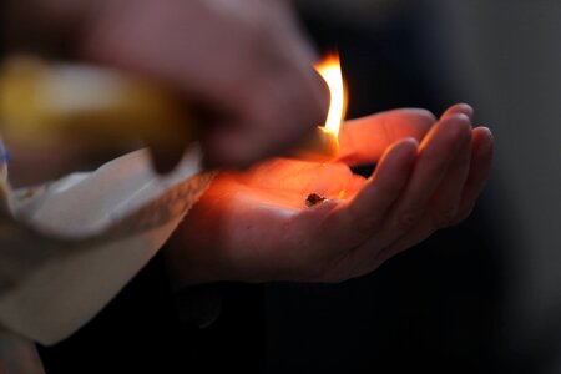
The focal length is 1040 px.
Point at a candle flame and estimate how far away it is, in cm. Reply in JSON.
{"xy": [334, 91], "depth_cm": 48.9}
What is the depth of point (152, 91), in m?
0.313
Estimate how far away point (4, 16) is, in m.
0.318
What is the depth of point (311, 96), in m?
0.339
